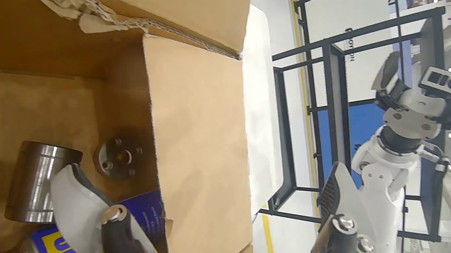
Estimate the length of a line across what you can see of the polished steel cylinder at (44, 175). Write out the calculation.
True size ~ 7.2 cm
Edge pixels: (33, 223), (52, 145)
Size in the image = sqrt((52 - 33)**2 + (223 - 145)**2) = 80 px
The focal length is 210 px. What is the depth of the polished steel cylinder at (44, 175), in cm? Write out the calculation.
Distance from the camera = focal length * true size / size in the image = 210 * 7.2 / 80 = 18.9 cm
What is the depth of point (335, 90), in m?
0.884
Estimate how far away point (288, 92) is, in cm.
252.7
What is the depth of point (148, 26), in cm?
14.6
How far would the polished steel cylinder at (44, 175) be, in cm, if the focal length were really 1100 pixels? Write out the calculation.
Distance from the camera = focal length * true size / size in the image = 1100 * 7.2 / 80 = 99.0 cm
